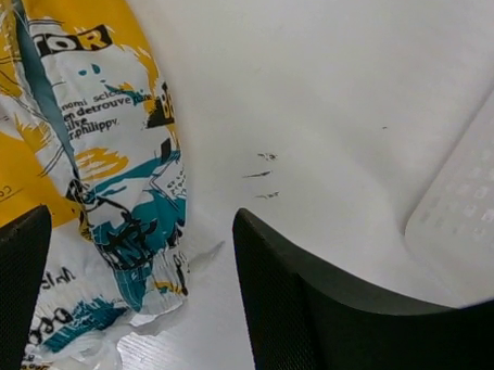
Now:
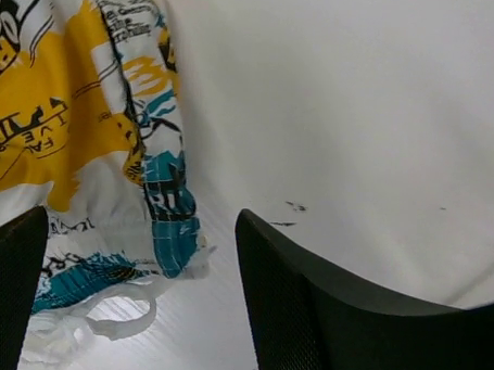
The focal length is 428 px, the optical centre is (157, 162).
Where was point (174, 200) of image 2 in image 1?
moved
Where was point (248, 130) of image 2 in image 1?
[209, 100]
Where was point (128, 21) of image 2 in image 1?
moved
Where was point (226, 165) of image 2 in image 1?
[199, 134]
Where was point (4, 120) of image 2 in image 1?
moved
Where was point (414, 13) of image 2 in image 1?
out of view
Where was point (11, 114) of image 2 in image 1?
moved
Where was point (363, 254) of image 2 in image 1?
[333, 183]
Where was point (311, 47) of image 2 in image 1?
[241, 19]
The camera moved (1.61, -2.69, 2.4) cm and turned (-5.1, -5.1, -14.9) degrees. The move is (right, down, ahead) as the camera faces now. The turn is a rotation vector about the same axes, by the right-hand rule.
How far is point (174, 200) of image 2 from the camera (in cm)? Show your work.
Match in image 1: it moved, so can't triangulate
Depth ≈ 16.5 cm
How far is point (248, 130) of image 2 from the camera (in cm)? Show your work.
Match in image 1: (209, 100)
Lens distortion: small
Without the rotation = (209, 100) rotated by (5.1, 5.1, 14.9) degrees = (269, 81)
Disparity in y = 81 - 130 = -49 px
Pixels from centre = 81 - 162 = -81 px
Depth = (focal length · move down - pixels from centre · move ahead) / disparity = (428 · (-2.69) - (-81) · 2.4) / (-49) = (-1151.32 - (-194.4)) / (-49) = -956.92 / (-49) = 19.5 cm
